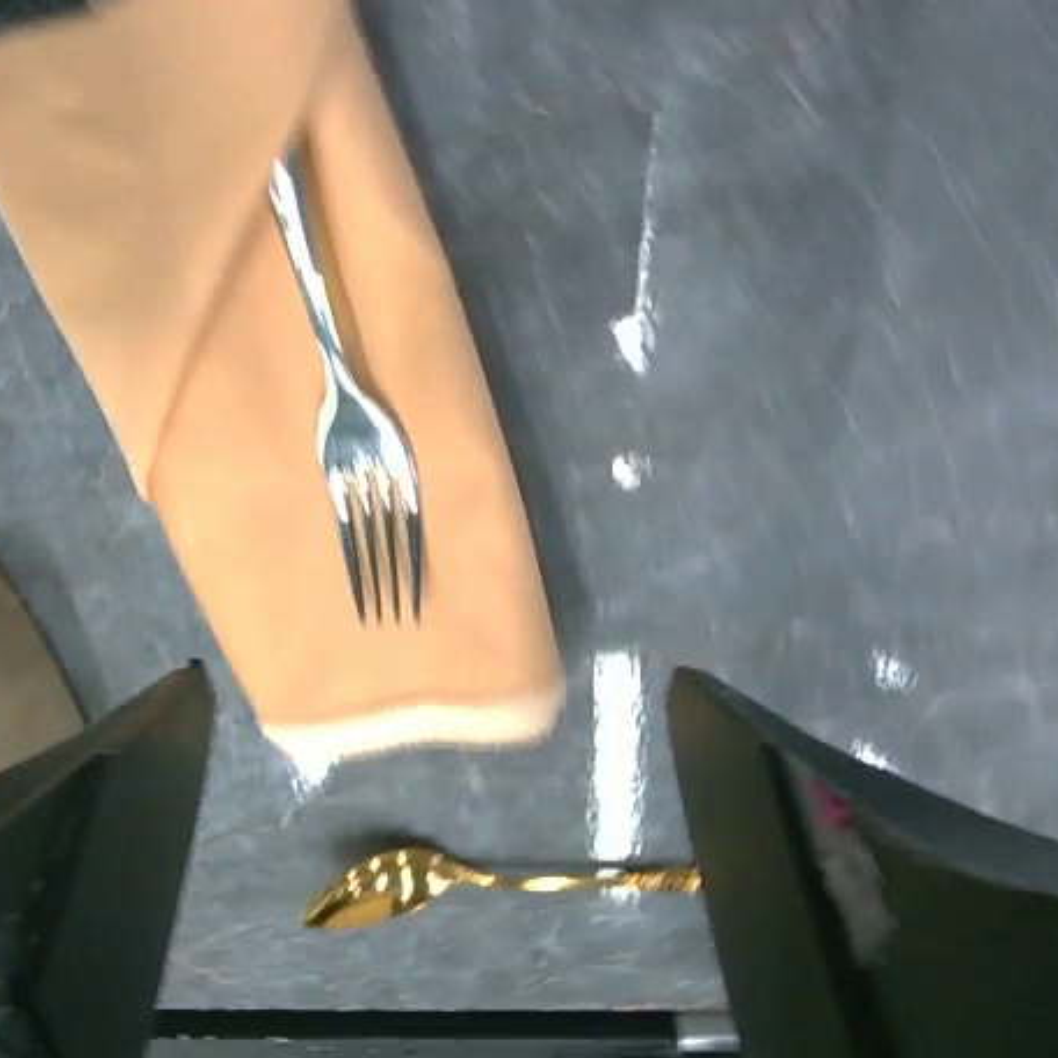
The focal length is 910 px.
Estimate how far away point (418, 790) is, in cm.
30.1
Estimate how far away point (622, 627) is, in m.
0.261
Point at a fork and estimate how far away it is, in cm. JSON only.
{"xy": [365, 451], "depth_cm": 21.7}
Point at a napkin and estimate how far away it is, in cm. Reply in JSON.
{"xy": [126, 126], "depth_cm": 17.2}
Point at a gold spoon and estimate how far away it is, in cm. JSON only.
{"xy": [395, 882], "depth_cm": 31.1}
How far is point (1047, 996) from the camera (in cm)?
5.5
